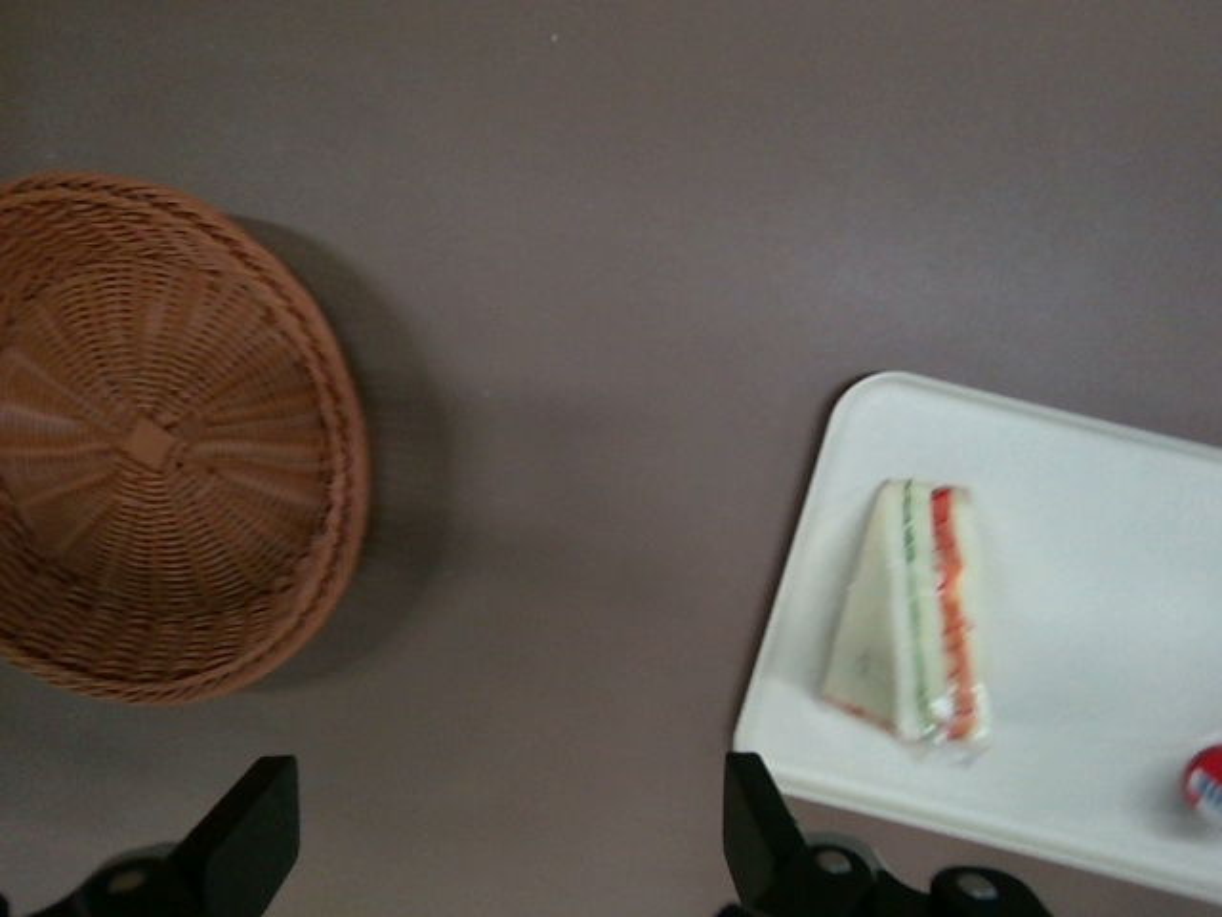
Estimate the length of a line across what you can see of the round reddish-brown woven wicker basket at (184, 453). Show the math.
Physical size: about 27.8 cm
Edge pixels: (185, 195), (185, 700)
Apparent size = 700 - 195 = 505 px
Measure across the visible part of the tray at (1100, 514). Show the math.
Physical size: about 26.7 cm
Edge pixels: (972, 839), (1078, 416)
Apparent size = sqrt((1078 - 972)^2 + (839 - 416)^2) = 436 px
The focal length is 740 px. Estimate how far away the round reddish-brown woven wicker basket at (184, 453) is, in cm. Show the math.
Depth = focal length * physical size / apparent size = 740 * 27.8 / 505 = 40.7 cm
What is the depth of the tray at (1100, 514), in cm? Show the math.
Depth = focal length * physical size / apparent size = 740 * 26.7 / 436 = 45.3 cm
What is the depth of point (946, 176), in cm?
39.4
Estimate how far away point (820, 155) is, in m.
0.397
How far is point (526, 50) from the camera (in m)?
0.398
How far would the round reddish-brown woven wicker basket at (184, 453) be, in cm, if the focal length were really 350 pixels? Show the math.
Depth = focal length * physical size / apparent size = 350 * 27.8 / 505 = 19.3 cm
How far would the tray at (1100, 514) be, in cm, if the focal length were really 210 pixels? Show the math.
Depth = focal length * physical size / apparent size = 210 * 26.7 / 436 = 12.9 cm
